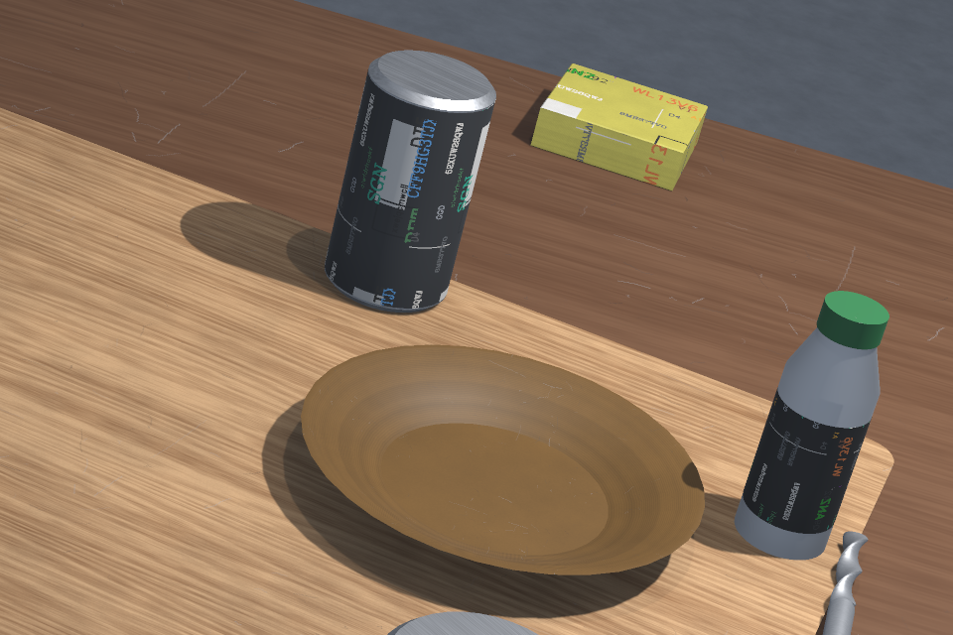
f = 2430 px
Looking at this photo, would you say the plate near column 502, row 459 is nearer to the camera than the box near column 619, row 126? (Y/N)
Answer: Y
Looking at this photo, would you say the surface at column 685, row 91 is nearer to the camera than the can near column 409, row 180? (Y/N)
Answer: N
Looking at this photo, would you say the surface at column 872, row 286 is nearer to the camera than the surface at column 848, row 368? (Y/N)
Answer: N
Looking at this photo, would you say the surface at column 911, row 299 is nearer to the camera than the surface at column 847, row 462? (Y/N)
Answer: N
